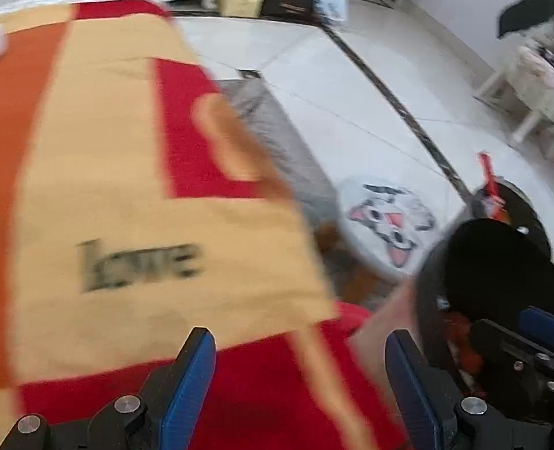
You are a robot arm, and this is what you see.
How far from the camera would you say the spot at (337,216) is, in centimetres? 66.6 cm.
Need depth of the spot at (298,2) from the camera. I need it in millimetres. 1562 mm.
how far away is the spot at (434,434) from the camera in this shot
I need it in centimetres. 6.4 cm.
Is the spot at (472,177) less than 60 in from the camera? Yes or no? Yes.
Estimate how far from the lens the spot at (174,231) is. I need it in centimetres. 16.6 cm.
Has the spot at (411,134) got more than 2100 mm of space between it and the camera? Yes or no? No.
